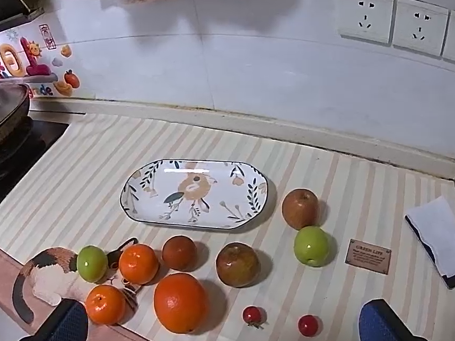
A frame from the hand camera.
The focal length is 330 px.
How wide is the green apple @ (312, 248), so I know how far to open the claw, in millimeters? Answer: Roughly 55 mm.
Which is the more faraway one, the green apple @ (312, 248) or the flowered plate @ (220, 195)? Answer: The flowered plate is deeper.
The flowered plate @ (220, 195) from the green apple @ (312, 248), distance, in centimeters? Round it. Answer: Roughly 21 cm in a straight line.
